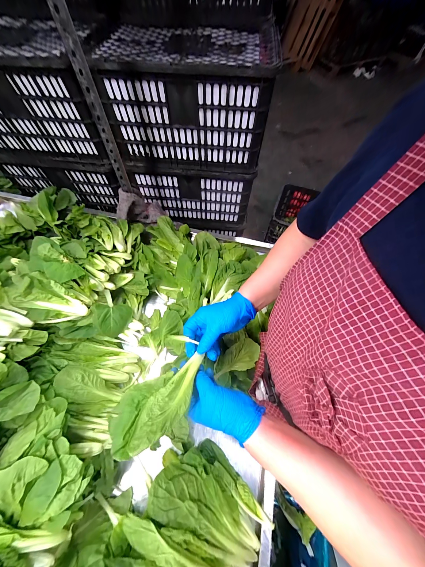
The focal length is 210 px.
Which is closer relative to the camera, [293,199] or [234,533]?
[234,533]

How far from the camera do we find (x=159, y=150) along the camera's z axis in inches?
26.50

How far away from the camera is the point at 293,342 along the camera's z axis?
0.848 feet

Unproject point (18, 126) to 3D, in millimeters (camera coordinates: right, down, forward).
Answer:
(-601, -485, 642)

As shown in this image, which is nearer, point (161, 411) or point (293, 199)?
point (161, 411)

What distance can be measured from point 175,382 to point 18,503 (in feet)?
0.937

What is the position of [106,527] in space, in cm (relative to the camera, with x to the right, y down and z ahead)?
(-20.0, 46.1, 39.1)

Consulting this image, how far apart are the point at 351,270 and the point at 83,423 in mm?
517

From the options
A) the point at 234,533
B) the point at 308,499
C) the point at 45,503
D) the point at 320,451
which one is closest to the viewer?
the point at 308,499

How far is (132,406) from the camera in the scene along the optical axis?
301mm

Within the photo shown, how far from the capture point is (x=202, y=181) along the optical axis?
75.0 centimetres

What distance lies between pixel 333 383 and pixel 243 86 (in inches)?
25.38

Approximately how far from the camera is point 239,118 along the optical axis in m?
0.565

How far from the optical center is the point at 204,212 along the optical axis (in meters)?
0.885

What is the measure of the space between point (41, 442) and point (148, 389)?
7.81 inches

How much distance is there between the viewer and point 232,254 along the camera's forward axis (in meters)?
0.594

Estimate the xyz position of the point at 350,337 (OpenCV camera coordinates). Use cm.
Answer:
(12.5, 4.9, 18.8)

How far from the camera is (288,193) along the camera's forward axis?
1.190 m

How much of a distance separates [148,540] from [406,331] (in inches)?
18.05

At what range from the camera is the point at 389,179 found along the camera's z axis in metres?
0.183

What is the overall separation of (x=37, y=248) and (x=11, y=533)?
49.0 centimetres

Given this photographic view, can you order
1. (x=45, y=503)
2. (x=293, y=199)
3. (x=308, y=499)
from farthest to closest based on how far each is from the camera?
(x=293, y=199)
(x=45, y=503)
(x=308, y=499)

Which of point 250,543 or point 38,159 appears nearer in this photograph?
point 250,543
